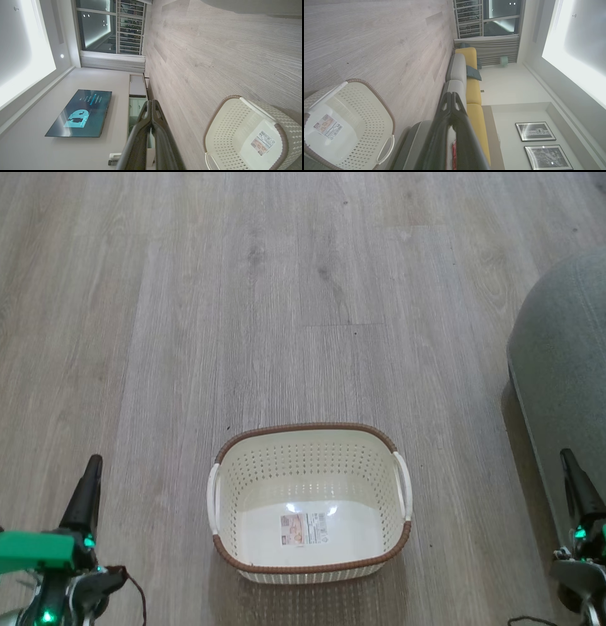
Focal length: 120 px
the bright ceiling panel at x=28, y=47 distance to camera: 2.6 metres
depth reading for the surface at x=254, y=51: 0.5 metres
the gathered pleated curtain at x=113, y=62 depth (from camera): 4.0 metres
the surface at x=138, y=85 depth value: 2.5 metres
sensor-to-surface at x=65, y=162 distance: 1.4 metres
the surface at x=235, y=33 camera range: 0.6 metres
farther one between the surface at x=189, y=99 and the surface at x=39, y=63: The surface at x=39, y=63
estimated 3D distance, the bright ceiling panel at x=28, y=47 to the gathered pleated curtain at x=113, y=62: 2.1 metres
